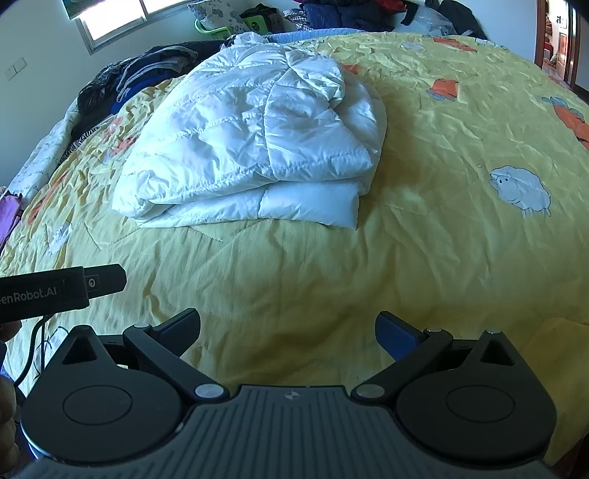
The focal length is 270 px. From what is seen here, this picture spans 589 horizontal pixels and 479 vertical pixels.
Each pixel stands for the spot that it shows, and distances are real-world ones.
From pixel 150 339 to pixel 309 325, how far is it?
0.360 feet

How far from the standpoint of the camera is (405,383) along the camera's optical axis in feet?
0.194

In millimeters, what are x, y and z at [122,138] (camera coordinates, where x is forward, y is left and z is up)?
(476, 354, 230)

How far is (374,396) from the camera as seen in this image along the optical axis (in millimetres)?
55

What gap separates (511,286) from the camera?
0.143 meters

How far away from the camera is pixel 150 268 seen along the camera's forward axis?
0.228m

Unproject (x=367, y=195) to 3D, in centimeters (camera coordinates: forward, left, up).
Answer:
(21.7, -6.5, 4.2)

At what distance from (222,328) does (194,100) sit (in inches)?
8.32

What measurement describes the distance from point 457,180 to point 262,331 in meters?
0.205

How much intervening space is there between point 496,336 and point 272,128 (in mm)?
187

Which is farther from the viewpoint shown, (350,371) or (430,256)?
(430,256)

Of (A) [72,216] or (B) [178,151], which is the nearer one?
(B) [178,151]

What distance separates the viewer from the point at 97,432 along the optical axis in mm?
35

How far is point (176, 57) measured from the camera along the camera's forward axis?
66.6 centimetres

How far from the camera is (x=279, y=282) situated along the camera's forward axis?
0.190 meters

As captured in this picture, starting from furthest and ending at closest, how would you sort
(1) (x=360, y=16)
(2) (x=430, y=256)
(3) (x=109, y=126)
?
(1) (x=360, y=16)
(3) (x=109, y=126)
(2) (x=430, y=256)

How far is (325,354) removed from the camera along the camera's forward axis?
6.08 inches

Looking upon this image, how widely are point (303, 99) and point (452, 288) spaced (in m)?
0.188

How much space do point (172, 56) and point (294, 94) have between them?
2.467 ft

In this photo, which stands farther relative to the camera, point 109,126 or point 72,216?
point 109,126

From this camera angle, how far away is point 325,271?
0.612ft

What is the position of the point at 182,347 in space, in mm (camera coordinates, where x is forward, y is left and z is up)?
(104, 45, -42)

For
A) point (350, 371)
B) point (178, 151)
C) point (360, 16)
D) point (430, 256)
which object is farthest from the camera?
point (360, 16)
